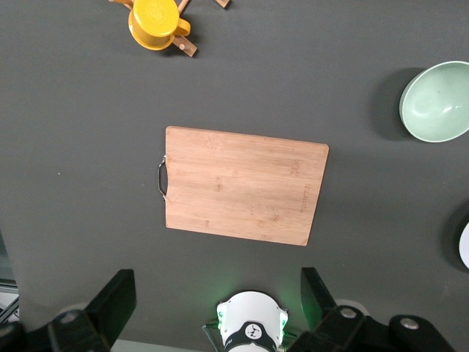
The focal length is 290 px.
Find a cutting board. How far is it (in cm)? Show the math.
Position in the image: (242, 194)
Edge pixels: (168, 176), (318, 195)
Span in pixels = √((318 - 168)² + (195 - 176)²) = 151 px
Real span ≈ 32.6 cm
Distance = focal length · real span / span in pixels = 290 · 32.6 / 151 = 62.6 cm
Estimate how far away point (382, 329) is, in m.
0.10
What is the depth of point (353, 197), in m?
0.61
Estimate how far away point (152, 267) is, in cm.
72.7
